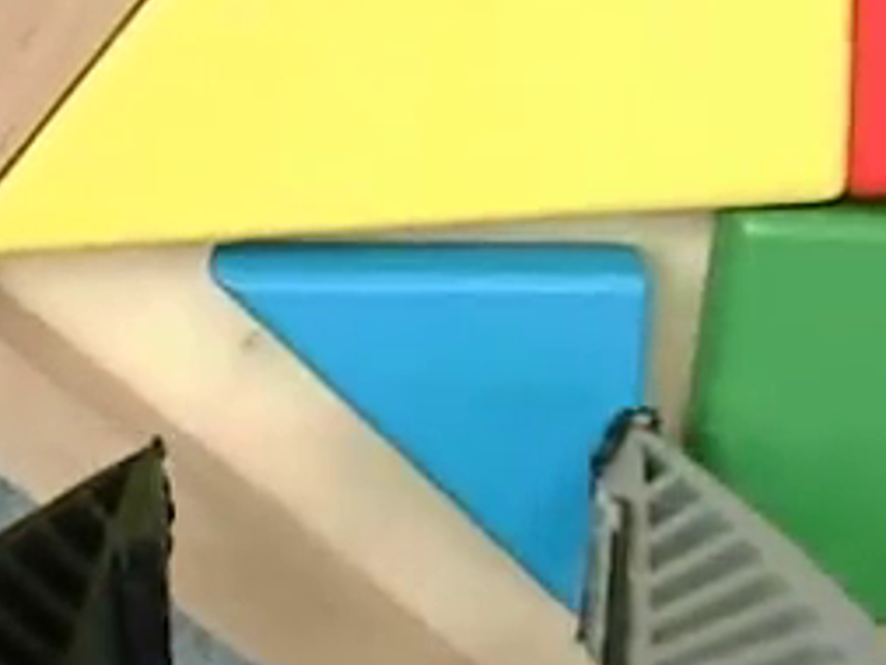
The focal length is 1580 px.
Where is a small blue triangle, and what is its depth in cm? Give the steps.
Location: (488, 355)
Endpoints: (387, 436), (563, 246)
Size in pixels = √((563 − 387)² + (436 − 246)²) = 259 px
True size ≈ 2.1 cm
Depth = focal length × true size ÷ size in pixels = 1580 × 2.1 ÷ 259 = 12.8 cm
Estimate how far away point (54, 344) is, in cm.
13.4
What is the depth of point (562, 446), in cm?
12.9
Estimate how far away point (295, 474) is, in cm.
13.9
